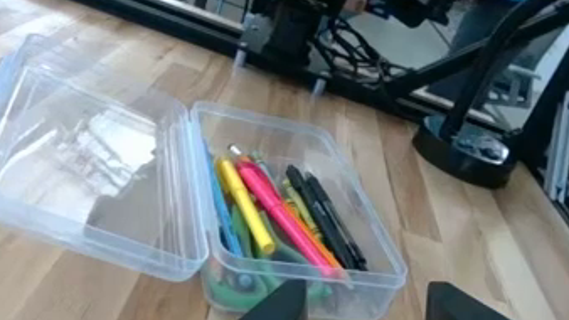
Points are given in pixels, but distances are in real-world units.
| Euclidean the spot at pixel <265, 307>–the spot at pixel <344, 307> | 24 centimeters |
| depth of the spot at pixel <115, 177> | 40 centimeters |
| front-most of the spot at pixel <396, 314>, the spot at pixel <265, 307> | The spot at pixel <265, 307> |
